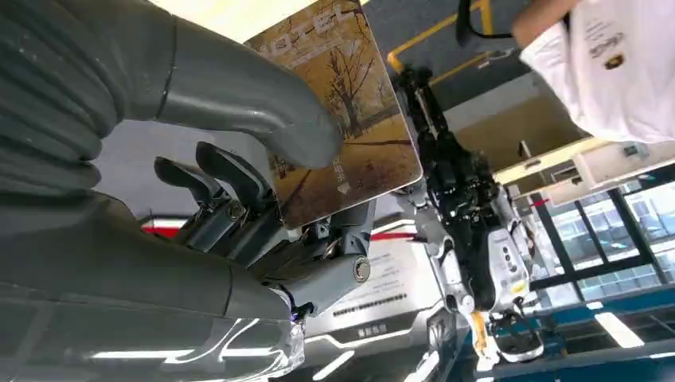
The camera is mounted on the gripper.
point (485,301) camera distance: 165.0 cm
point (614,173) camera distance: 216.7 cm
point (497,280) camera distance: 165.5 cm
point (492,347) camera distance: 168.6 cm
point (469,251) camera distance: 172.7 cm
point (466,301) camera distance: 160.1 cm
